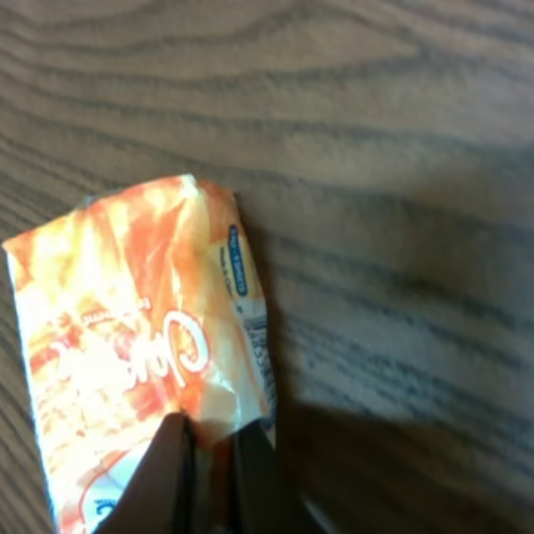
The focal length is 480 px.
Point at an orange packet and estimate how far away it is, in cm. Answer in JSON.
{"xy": [143, 304], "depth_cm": 9.3}
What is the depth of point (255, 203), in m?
0.115
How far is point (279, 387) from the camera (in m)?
0.108
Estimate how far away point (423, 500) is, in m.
0.093
